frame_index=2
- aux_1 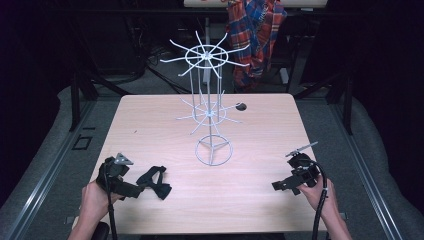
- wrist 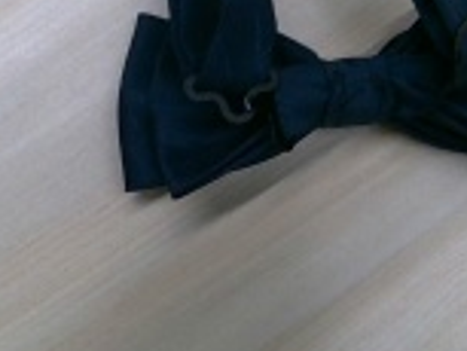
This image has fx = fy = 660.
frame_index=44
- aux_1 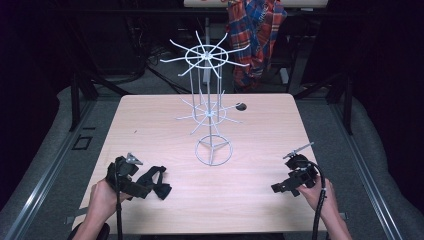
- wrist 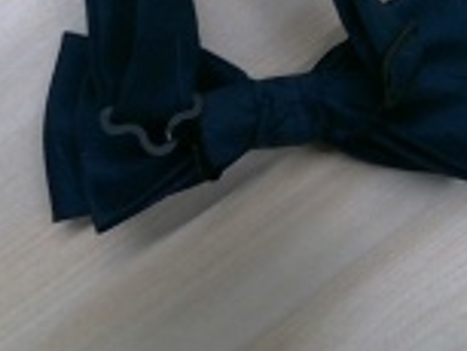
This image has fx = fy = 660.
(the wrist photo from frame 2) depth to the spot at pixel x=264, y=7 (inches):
6.3
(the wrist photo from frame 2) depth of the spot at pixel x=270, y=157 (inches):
6.6
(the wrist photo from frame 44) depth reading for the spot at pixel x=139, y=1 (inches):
5.7
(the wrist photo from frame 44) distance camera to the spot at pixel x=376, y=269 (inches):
6.6
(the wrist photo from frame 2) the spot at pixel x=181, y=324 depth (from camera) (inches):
6.7
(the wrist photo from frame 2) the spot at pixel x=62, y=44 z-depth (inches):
7.1
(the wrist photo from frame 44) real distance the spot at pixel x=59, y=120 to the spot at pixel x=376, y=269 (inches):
3.4
